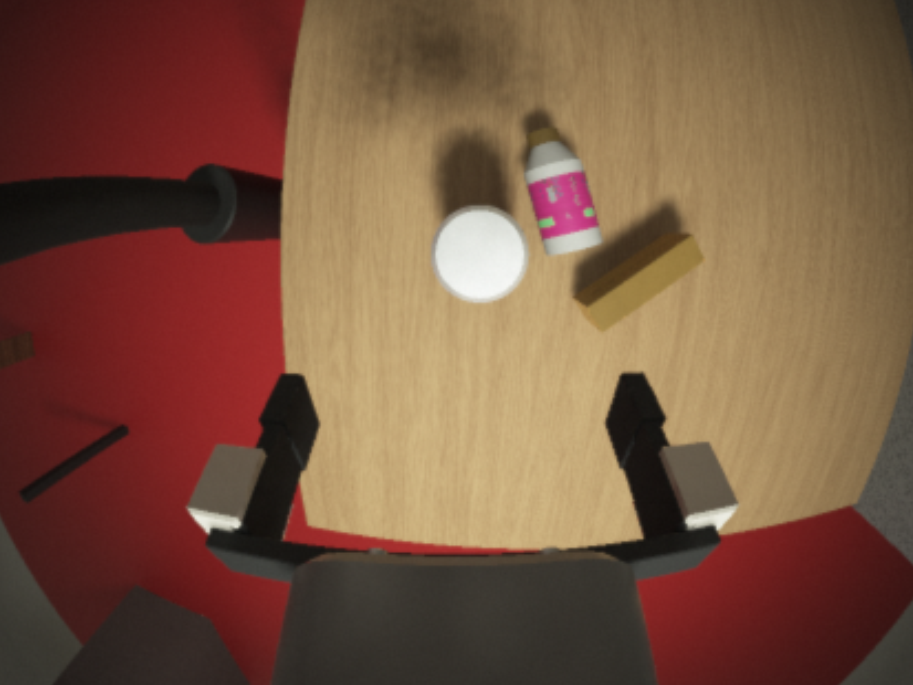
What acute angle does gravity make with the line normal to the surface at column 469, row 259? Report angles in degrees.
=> 0
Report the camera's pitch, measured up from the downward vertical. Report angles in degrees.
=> 15
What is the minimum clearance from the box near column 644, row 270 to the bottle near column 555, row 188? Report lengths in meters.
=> 0.03
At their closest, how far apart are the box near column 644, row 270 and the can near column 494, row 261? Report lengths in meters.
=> 0.07
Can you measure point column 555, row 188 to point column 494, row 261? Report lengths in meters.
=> 0.10
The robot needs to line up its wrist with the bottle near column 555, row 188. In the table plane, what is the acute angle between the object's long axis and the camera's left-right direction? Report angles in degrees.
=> 74
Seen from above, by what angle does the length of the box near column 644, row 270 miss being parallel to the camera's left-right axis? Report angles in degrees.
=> 35
